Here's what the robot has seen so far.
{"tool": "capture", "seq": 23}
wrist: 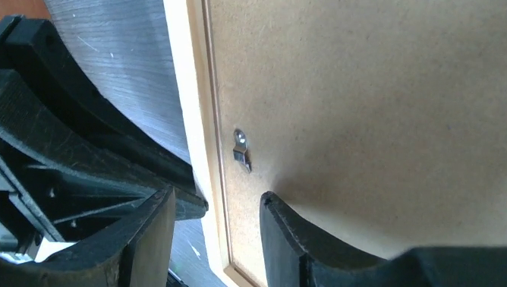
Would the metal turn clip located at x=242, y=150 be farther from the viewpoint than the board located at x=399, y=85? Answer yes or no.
Yes.

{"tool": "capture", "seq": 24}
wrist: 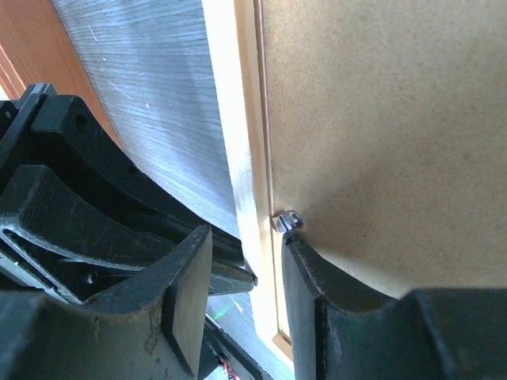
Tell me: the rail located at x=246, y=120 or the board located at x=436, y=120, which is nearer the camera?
The board.

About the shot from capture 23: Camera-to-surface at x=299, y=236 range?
~9.0 cm.

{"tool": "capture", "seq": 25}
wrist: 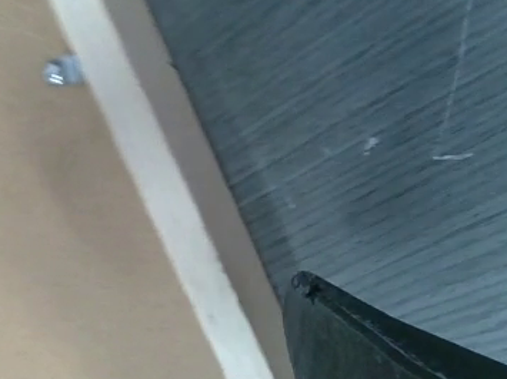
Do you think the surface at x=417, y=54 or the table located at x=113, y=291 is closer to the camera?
The surface at x=417, y=54.

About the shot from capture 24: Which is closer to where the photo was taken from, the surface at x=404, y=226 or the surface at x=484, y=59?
The surface at x=484, y=59.

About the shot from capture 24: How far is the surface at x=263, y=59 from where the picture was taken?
~10.7 cm.

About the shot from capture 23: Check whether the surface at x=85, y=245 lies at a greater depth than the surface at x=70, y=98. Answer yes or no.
No.

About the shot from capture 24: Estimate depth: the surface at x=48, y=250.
~12.2 cm.

